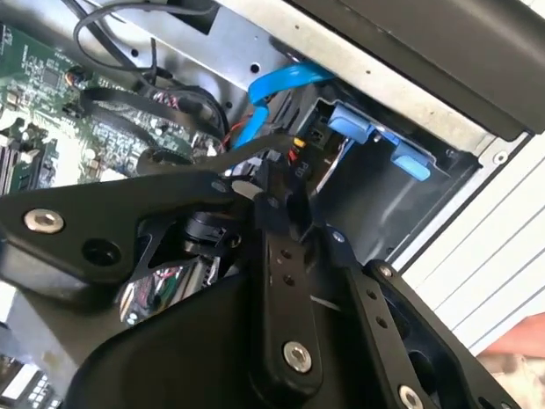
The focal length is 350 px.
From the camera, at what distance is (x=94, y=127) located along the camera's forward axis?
286 mm

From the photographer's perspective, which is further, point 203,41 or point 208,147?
point 208,147

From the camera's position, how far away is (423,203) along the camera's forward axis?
160 mm

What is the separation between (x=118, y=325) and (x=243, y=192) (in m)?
0.063

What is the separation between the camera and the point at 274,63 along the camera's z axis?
18.3cm

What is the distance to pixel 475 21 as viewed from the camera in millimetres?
111

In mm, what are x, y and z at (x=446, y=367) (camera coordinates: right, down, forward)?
(44, 41, 87)

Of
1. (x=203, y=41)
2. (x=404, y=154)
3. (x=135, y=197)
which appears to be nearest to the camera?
(x=135, y=197)

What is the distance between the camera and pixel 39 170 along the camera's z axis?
0.306 m

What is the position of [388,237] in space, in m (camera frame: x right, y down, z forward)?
(0.059, 0.017, 0.177)

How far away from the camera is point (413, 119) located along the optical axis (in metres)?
0.125

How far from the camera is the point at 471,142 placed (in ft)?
0.422

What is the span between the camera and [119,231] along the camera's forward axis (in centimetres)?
7.6

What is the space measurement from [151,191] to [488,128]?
11.8cm

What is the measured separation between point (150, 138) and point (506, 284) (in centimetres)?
38.5

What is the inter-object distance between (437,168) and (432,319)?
7.5 cm

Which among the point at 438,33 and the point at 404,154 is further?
the point at 404,154
